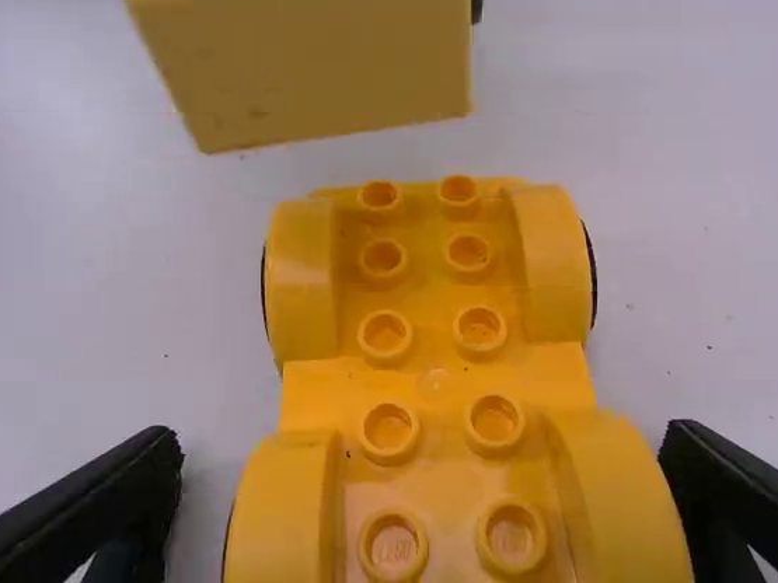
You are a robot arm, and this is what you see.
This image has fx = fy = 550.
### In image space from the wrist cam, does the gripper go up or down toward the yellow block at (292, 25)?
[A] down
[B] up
[B]

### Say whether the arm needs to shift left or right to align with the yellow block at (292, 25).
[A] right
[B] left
[B]

